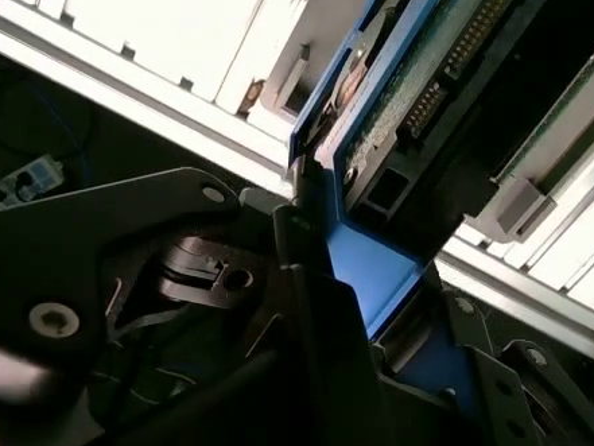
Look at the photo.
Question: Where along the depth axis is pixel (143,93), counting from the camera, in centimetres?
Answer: 35.7 centimetres, roughly.

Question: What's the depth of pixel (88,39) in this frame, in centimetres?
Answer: Its depth is about 33.8 centimetres.

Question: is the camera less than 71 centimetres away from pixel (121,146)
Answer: No

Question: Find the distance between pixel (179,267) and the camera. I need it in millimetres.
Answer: Its depth is about 103 millimetres.

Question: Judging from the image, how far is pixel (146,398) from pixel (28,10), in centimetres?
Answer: ~142.5 centimetres

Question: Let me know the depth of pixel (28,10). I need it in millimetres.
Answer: 330 millimetres.

